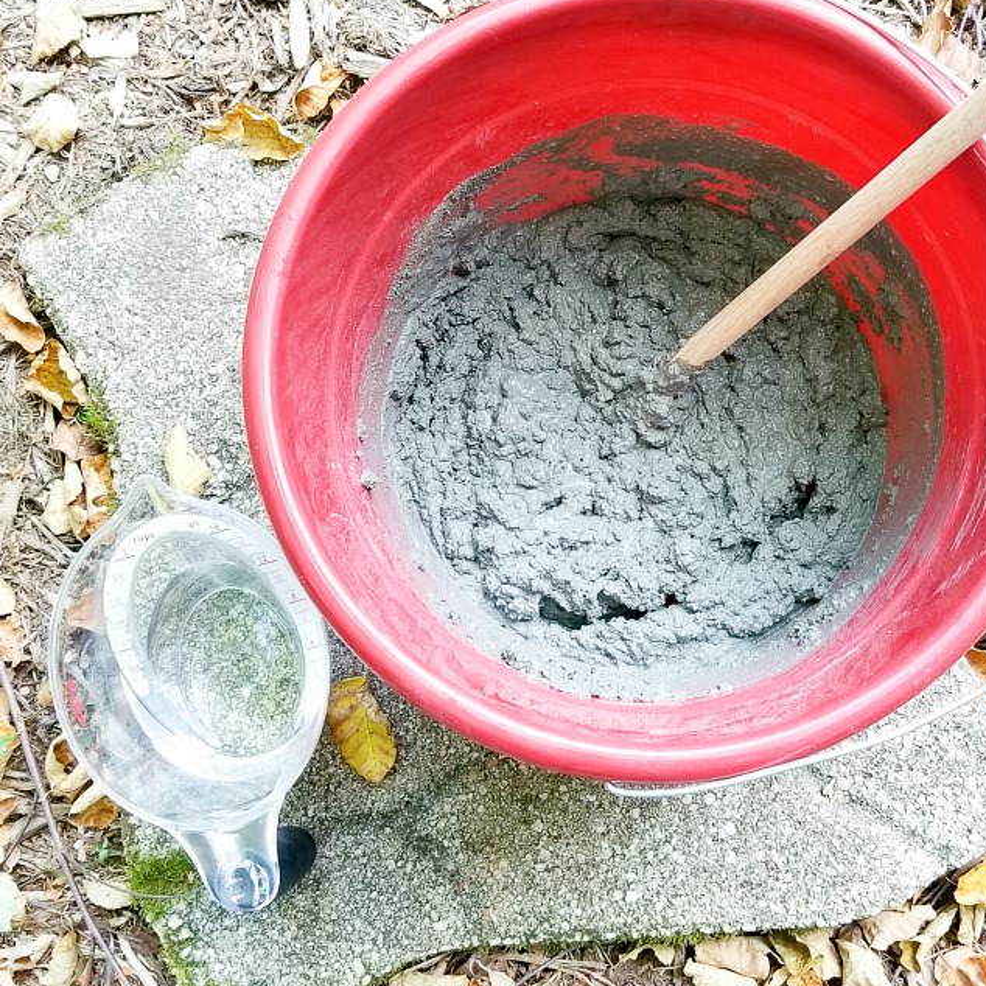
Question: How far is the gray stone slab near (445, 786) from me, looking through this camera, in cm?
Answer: The gray stone slab near (445, 786) sits 77.4 cm from the camera.

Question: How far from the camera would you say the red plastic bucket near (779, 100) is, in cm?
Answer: The red plastic bucket near (779, 100) appears at a camera distance of 67.8 cm.

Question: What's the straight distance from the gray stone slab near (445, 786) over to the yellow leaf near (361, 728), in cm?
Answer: Straight-line distance, the gray stone slab near (445, 786) to the yellow leaf near (361, 728): 4.8 cm.

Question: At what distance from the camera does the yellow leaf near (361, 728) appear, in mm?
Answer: The camera is separated from the yellow leaf near (361, 728) by 769 mm.

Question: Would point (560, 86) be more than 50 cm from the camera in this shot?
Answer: yes

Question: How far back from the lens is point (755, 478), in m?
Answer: Point (755, 478) sits 0.740 m from the camera.

